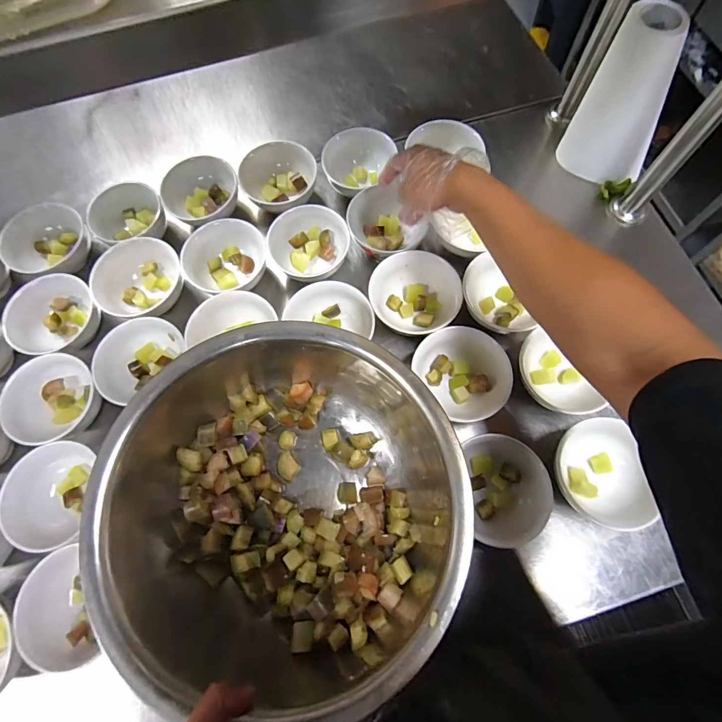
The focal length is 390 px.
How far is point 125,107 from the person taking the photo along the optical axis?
75.0cm

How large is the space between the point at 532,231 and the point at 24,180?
0.873 metres

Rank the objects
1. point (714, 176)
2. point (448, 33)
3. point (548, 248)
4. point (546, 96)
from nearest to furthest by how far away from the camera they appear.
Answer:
point (548, 248) → point (546, 96) → point (448, 33) → point (714, 176)

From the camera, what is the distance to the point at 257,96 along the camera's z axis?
2.425 feet

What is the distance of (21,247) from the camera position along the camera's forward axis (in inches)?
23.47

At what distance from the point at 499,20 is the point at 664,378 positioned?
34.41 inches

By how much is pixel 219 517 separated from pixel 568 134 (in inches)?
29.36

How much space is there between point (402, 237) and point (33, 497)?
0.582 meters

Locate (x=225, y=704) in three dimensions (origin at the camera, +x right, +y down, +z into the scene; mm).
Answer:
(-98, 248, 284)

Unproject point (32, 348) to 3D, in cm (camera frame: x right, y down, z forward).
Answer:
(-45.8, -1.7, 54.6)

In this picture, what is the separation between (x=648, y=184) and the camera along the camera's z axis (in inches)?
22.23

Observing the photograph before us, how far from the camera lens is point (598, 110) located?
1.881 ft

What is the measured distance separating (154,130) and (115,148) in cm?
7.9

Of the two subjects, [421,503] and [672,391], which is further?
[421,503]

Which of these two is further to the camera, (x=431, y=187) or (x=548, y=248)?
(x=431, y=187)

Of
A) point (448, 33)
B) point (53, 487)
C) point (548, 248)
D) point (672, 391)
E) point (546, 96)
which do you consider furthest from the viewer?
point (448, 33)

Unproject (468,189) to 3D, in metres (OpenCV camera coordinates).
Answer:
(0.106, -0.169, 0.385)

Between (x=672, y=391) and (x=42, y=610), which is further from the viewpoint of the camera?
(x=42, y=610)

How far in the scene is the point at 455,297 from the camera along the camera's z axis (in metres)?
0.538

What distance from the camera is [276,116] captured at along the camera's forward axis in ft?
2.348

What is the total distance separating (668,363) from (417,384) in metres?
0.192

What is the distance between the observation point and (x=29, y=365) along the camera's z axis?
0.513m

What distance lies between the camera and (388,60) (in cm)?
74.5
